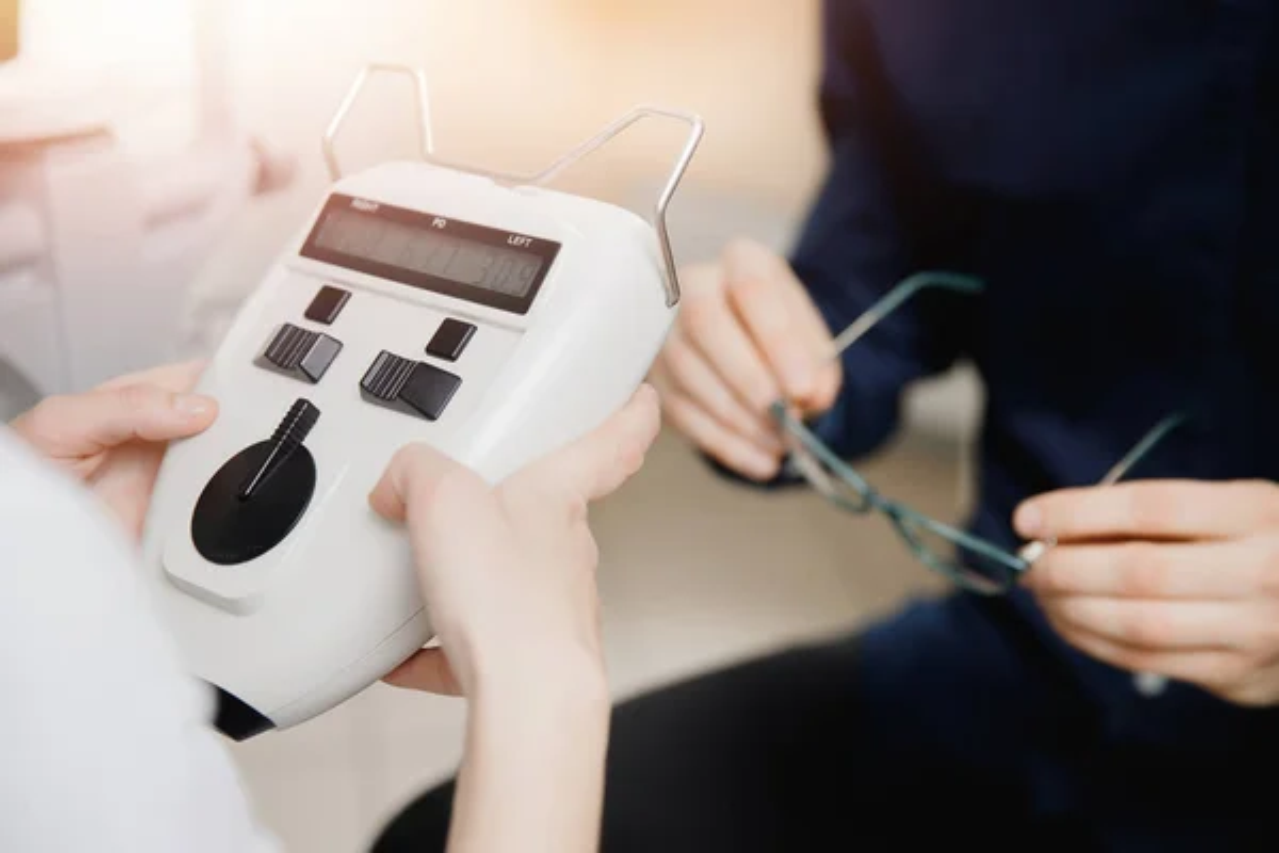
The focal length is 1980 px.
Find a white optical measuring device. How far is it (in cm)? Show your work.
Position in the image: (382, 380)
Opposite edges: (190, 668), (638, 111)
Size in the image = sqrt((638 - 190)**2 + (668 - 111)**2) = 715 px
True size ~ 21.3 cm
Distance = focal length * true size / size in the image = 1980 * 21.3 / 715 = 59.0 cm
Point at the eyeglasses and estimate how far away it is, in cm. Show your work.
Position in the image: (909, 521)
Opposite edges: (781, 401), (1032, 559)
Size in the image = sqrt((1032 - 781)**2 + (559 - 401)**2) = 297 px
True size ~ 11.9 cm
Distance = focal length * true size / size in the image = 1980 * 11.9 / 297 = 79.3 cm
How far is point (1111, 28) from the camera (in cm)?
76.2
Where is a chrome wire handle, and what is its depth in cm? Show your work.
Position in the image: (533, 175)
Opposite edges: (342, 107), (674, 188)
Size in the image = sqrt((674 - 342)**2 + (188 - 107)**2) = 342 px
True size ~ 11.3 cm
Distance = focal length * true size / size in the image = 1980 * 11.3 / 342 = 65.4 cm
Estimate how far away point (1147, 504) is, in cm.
68.4
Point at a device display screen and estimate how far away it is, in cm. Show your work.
Position in the image: (433, 252)
Opposite edges: (316, 227), (544, 276)
Size in the image = sqrt((544 - 316)**2 + (276 - 227)**2) = 233 px
True size ~ 7.2 cm
Distance = focal length * true size / size in the image = 1980 * 7.2 / 233 = 61.2 cm
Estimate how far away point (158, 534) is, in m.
0.60
